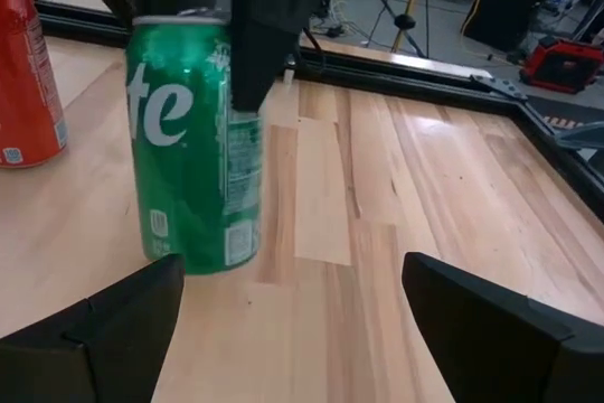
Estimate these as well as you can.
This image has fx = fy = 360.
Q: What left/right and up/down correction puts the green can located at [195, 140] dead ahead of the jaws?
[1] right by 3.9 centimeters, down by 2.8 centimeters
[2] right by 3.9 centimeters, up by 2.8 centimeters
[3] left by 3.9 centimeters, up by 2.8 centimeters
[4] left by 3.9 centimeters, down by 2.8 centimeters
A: [3]
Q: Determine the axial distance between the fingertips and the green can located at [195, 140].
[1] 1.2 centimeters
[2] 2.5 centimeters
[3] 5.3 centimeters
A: [3]
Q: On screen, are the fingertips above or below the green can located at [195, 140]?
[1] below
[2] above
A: [1]
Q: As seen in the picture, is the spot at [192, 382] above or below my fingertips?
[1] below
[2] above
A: [1]
